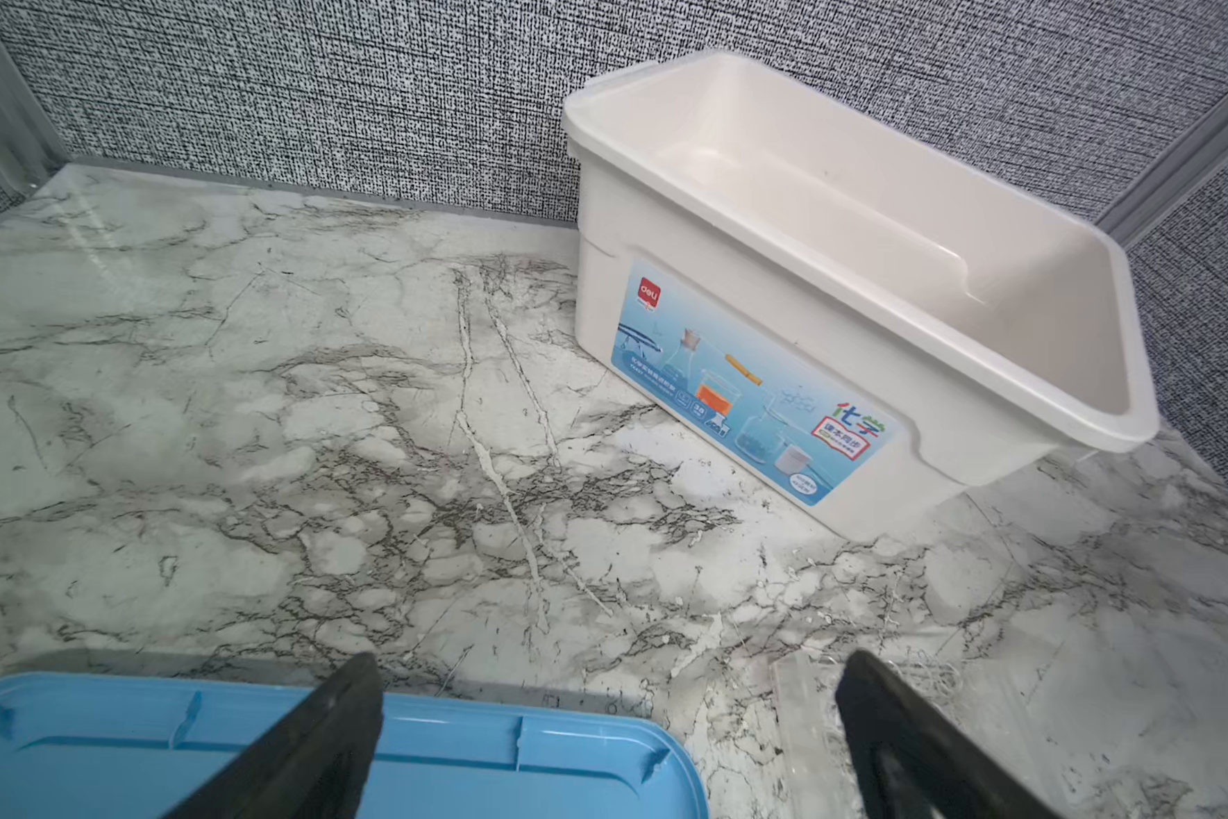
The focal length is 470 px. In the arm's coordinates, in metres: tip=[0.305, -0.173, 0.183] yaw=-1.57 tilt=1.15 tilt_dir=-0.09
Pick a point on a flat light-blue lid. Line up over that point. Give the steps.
Flat light-blue lid: at (103, 743)
Spot straight below the gripper: (529, 761)
Offset right in the picture: about -0.183 m
Offset up in the picture: about 0.005 m
Picture right, in the arm's axes = (cos(yaw), sin(yaw)) = (cos(-1.57), sin(-1.57)) = (0.001, -1.000)
Picture up, in the arm's axes = (-sin(yaw), cos(yaw)) = (1.000, 0.001)
Move = offset right * picture right + offset up * picture up = -0.183 * (0.001, -1.000) + 0.005 * (1.000, 0.001) = (0.005, 0.183) m
Target = tip + move = (0.305, -0.173) + (0.005, 0.183) = (0.310, 0.010) m
Length of the move = sqrt(0.005^2 + 0.183^2) = 0.183 m
Lined up before moving (within 0.02 m)? 0.183 >= 0.02, so no
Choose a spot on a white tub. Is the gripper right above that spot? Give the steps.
White tub: at (716, 331)
Spot straight below the gripper: (529, 761)
Offset right in the picture: about 0.087 m
Offset up in the picture: about 0.198 m
Picture right, in the arm's axes = (cos(yaw), sin(yaw)) = (cos(-1.57), sin(-1.57)) = (0.001, -1.000)
Picture up, in the arm's axes = (-sin(yaw), cos(yaw)) = (1.000, 0.001)
Move = offset right * picture right + offset up * picture up = 0.087 * (0.001, -1.000) + 0.198 * (1.000, 0.001) = (0.198, -0.087) m
Target = tip + move = (0.305, -0.173) + (0.198, -0.087) = (0.503, -0.260) m
Length of the move = sqrt(0.198^2 + (-0.087)^2) = 0.216 m
Lined up (within 0.02 m)? 0.216 >= 0.02, so no
